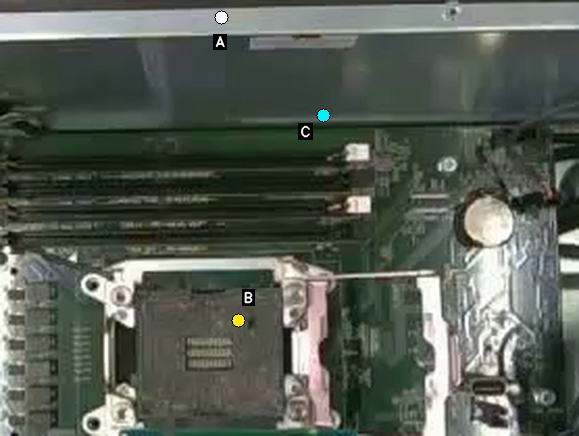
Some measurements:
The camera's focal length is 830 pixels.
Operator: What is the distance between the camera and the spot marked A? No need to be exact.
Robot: 19 centimeters
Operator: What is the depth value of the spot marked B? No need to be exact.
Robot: 33 centimeters
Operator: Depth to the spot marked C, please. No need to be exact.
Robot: 33 centimeters
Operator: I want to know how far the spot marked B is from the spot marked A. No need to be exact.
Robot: 16 centimeters
